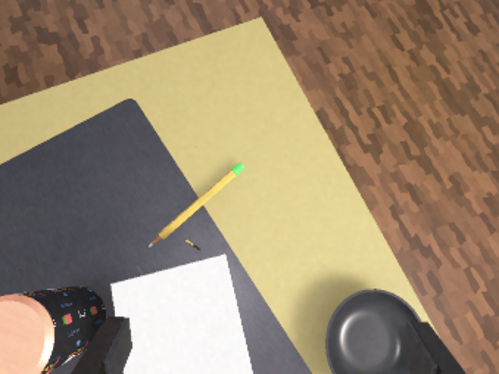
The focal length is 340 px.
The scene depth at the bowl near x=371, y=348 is 0.366 m.
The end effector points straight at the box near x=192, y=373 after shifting 0.056 m left and 0.146 m down.
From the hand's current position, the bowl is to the right.
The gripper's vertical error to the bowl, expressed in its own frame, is 0.199 m down.
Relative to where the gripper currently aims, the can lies 0.166 m left and 0.084 m down.
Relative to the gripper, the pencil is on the left.
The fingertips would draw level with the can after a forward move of 0.082 m.
